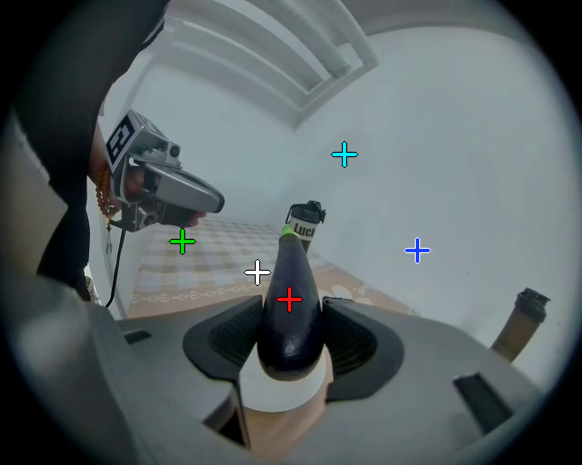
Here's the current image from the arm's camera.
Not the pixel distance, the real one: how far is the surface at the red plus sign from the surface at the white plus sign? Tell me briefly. Best guess: 28.1cm.
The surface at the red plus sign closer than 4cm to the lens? No
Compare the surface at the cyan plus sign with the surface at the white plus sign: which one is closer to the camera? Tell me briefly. The surface at the white plus sign is nearer the lens.
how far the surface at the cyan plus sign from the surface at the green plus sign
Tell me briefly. My estimate is 73.6cm.
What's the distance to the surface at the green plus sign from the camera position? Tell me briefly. The camera is 37.1cm from the surface at the green plus sign.
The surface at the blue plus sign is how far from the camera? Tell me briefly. It's roughly 35.2cm from the lens.
